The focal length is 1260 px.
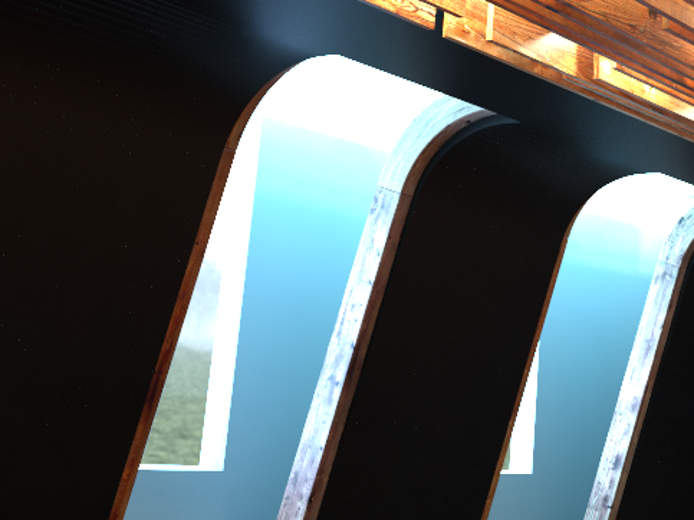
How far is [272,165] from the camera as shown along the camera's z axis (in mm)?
7828

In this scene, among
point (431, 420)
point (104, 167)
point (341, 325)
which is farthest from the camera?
point (431, 420)

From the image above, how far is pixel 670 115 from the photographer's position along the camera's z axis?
549 cm

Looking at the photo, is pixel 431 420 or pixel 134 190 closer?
pixel 134 190

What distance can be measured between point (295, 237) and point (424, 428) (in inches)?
54.9

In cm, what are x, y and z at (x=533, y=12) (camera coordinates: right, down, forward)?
(61, -80, 404)

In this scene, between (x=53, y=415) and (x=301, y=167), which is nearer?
(x=53, y=415)

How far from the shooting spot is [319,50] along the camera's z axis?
5.41 m

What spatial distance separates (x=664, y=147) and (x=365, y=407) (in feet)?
7.05

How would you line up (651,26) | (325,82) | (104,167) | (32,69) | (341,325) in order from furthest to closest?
1. (325,82)
2. (341,325)
3. (104,167)
4. (32,69)
5. (651,26)

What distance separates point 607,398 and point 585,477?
69cm

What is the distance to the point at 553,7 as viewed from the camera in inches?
157

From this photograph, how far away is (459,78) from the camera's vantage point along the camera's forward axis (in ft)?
18.6

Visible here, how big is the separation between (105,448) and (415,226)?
2129 mm

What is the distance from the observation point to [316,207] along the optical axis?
26.8 feet

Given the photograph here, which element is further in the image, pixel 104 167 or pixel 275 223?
pixel 275 223

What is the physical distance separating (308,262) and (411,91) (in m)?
1.43

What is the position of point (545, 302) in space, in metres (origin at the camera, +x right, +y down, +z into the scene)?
(1.25, 0.25, 8.23)

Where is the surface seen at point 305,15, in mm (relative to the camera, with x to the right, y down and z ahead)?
(-160, -946, 4840)

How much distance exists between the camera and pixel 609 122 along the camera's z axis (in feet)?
20.9

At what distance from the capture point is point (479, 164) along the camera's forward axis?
280 inches

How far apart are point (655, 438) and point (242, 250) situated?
3783 millimetres

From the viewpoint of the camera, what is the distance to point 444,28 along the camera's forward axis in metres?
4.50
